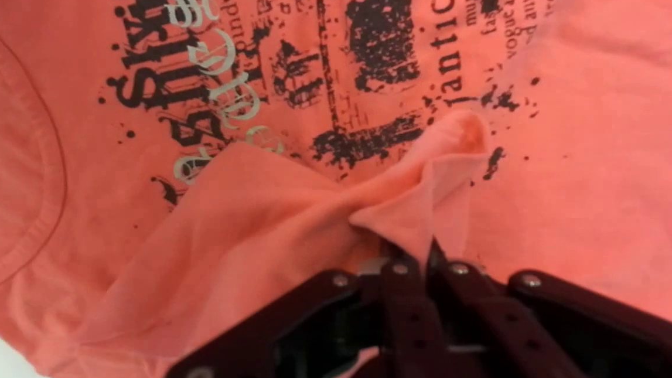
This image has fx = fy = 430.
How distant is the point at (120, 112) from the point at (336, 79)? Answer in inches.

Around 4.8 in

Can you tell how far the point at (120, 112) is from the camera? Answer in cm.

Around 23.5 cm

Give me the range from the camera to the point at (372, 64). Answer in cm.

Around 21.2 cm

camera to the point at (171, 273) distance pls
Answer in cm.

Around 18.0 cm

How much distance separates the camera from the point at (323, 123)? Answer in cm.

Around 22.9 cm

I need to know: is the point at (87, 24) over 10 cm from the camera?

Yes

